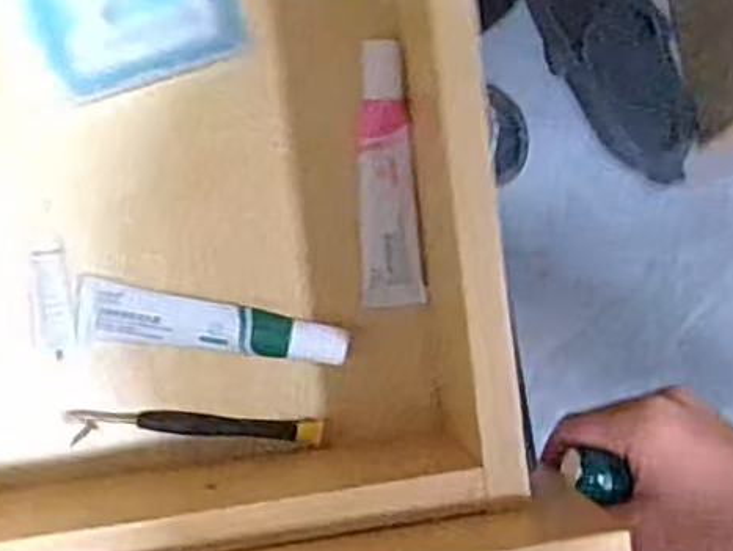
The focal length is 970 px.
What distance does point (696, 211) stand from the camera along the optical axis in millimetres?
1009

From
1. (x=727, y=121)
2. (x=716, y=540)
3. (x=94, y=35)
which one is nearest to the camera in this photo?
(x=716, y=540)

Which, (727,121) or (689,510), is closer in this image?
(689,510)

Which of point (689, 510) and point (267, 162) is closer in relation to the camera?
point (689, 510)

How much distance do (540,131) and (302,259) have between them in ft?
2.068

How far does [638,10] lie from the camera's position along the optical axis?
100.1 centimetres

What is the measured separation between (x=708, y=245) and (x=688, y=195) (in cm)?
5.6

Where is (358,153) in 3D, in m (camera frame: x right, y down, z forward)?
(-0.004, -0.055, 0.434)

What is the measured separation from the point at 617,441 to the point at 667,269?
636 millimetres

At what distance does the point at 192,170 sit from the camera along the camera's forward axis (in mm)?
437

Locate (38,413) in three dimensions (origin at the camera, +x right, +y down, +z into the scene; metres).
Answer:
(-0.144, 0.061, 0.427)

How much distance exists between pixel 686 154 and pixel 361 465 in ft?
2.293

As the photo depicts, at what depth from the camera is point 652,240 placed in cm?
100.8

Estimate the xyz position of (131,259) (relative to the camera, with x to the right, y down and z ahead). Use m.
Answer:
(-0.105, -0.007, 0.434)

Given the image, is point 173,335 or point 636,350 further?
point 636,350

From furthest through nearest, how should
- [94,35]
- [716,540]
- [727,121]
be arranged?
[727,121], [94,35], [716,540]

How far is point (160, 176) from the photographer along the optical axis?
0.435 m

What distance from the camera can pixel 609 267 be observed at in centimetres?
100.6

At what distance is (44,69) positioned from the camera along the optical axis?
0.423 m

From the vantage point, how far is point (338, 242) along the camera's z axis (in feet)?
1.451

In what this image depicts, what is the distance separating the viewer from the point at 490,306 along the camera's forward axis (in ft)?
1.226

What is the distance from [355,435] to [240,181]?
0.127 m

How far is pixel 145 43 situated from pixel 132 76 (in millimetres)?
15
